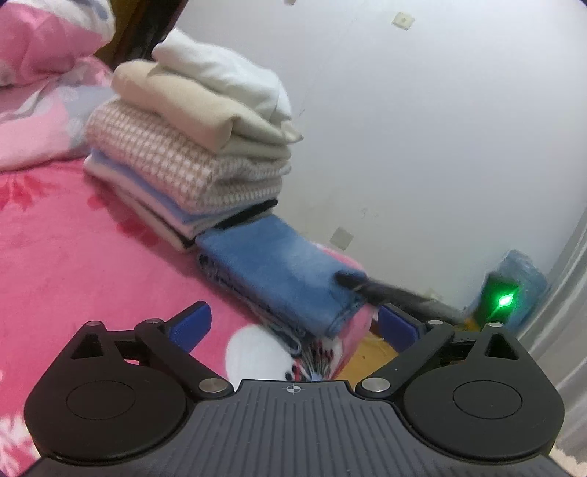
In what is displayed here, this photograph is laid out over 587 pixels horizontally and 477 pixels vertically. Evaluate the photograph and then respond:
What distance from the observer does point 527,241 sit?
944 mm

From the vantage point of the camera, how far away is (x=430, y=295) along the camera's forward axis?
1.18 metres

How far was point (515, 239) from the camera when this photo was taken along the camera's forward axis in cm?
96.8

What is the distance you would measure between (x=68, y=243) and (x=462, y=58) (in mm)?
1463

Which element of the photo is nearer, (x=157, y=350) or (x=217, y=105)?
(x=157, y=350)

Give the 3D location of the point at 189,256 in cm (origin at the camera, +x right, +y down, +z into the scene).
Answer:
(-14.0, 1.9, 34.4)

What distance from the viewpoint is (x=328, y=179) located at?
1236 mm

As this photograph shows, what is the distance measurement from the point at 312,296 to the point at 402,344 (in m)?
0.20

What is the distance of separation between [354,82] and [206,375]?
1304 millimetres

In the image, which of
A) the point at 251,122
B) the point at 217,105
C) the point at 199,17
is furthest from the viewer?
the point at 199,17

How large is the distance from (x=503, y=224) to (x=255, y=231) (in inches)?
45.94

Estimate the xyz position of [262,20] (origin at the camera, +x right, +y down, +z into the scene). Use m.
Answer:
(-0.178, -1.211, 1.139)

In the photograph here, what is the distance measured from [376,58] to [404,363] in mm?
1328

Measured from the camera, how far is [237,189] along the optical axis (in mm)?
346

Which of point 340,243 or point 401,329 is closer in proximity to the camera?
point 401,329

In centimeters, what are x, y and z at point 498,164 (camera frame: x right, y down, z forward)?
(89.9, -34.2, 93.4)

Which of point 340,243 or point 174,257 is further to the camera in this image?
point 340,243

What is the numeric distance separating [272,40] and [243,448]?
1.56 meters

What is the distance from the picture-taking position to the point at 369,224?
3.984 ft

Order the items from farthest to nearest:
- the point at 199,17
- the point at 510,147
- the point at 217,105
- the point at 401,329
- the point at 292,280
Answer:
the point at 199,17
the point at 510,147
the point at 292,280
the point at 217,105
the point at 401,329

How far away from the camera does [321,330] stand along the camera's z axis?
10.31 inches

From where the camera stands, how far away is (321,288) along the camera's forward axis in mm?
343

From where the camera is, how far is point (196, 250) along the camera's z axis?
352 millimetres
